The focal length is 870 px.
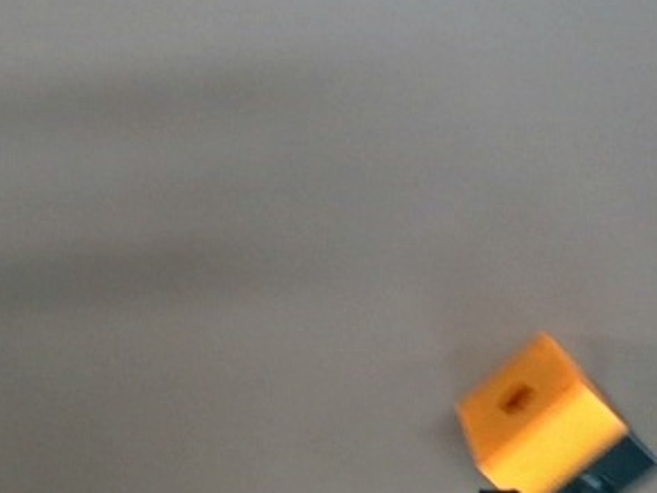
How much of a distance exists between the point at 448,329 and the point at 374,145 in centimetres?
12.1

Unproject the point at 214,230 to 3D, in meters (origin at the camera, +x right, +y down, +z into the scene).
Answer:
(-0.067, -0.010, 0.506)

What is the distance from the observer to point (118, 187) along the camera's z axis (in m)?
0.50

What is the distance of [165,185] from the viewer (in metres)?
0.50

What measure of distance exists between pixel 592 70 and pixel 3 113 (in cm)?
33.2

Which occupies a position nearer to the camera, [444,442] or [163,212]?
[163,212]

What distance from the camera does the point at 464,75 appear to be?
484 mm

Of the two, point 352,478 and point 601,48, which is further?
point 352,478

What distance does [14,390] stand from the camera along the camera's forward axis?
0.53 m

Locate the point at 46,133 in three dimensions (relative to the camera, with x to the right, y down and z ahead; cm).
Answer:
(-16.1, -6.4, 48.6)

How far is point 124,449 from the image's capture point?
54.5 cm

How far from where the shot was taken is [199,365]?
0.53 m

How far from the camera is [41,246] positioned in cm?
50.5

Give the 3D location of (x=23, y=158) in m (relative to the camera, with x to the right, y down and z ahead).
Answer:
(-0.175, -0.050, 0.489)

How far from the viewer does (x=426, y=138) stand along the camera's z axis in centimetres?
49.4

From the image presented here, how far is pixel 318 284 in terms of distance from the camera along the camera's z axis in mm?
517

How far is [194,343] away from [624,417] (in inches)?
10.47

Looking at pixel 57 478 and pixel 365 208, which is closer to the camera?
pixel 365 208

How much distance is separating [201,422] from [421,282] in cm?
16.1

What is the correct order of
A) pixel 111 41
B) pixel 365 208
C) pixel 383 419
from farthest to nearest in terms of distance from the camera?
1. pixel 383 419
2. pixel 365 208
3. pixel 111 41

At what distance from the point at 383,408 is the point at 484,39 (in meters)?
0.23

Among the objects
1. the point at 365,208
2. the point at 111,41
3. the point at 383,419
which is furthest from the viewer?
the point at 383,419

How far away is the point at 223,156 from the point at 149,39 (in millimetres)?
77
